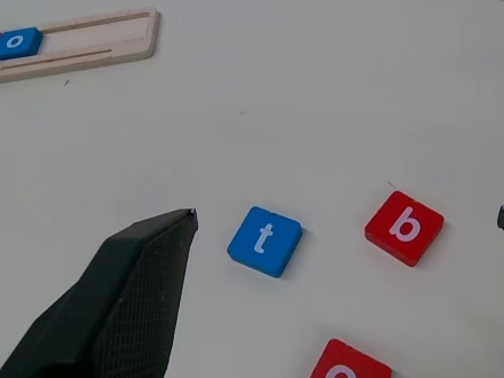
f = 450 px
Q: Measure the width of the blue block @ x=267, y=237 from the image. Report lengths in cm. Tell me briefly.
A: In reality, the blue block @ x=267, y=237 is 3.2 centimeters wide.
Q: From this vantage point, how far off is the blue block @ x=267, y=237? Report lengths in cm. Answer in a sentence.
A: The distance between the camera and the blue block @ x=267, y=237 comes out to 24.6 centimeters.
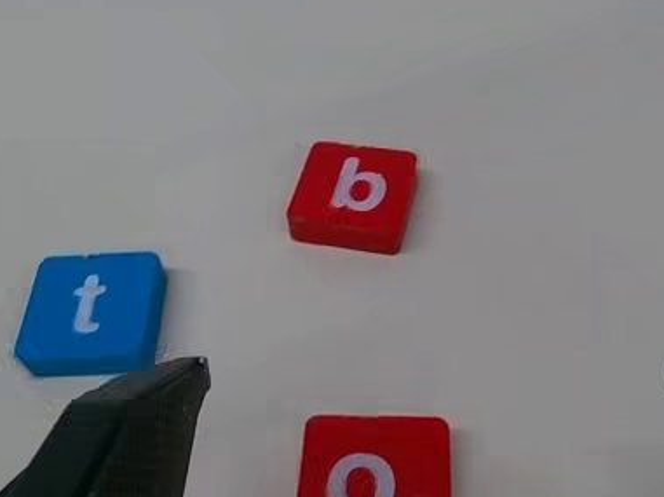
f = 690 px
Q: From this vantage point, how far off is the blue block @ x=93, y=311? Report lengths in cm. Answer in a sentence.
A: The distance between the camera and the blue block @ x=93, y=311 comes out to 18.0 centimeters.
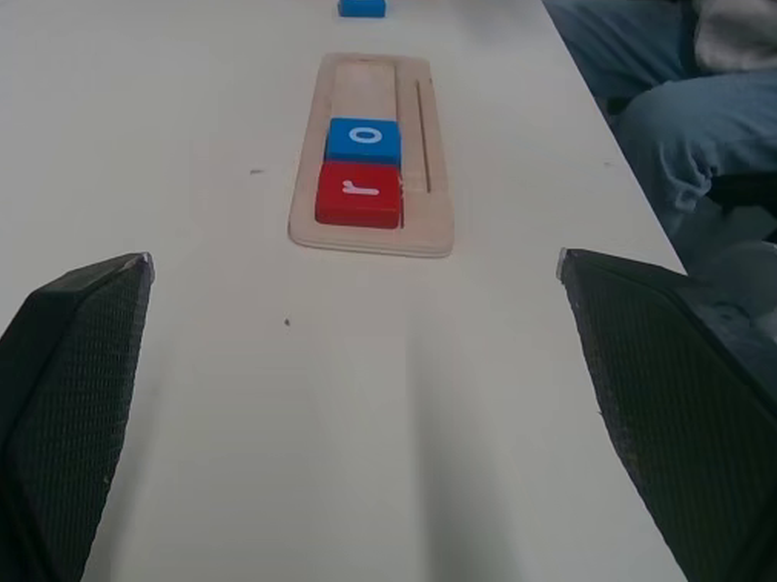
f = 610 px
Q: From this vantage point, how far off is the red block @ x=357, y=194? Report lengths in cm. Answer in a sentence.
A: The distance between the camera and the red block @ x=357, y=194 comes out to 23.4 centimeters.
